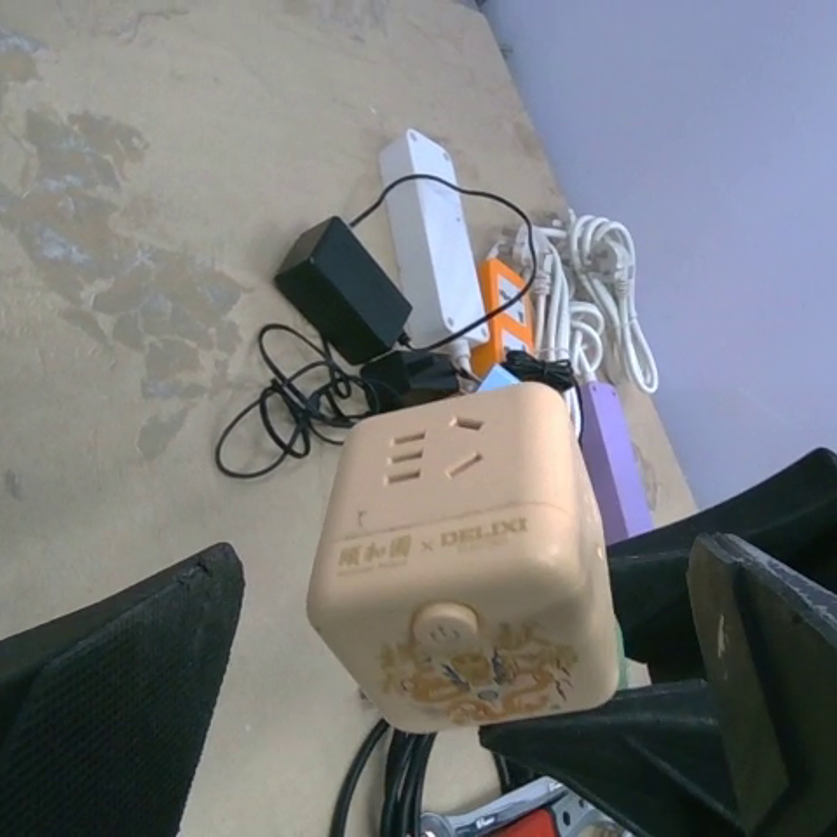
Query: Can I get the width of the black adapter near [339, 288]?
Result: I'd estimate 5.1 cm.
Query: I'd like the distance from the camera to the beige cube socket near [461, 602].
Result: About 13.1 cm from the camera.
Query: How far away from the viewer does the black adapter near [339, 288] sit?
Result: Around 41.0 cm.
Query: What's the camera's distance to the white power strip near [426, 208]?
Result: Looks like 51.2 cm.
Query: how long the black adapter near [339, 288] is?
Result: Somewhere around 7.7 cm.
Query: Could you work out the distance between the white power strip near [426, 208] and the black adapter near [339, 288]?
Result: It's about 13.1 cm.
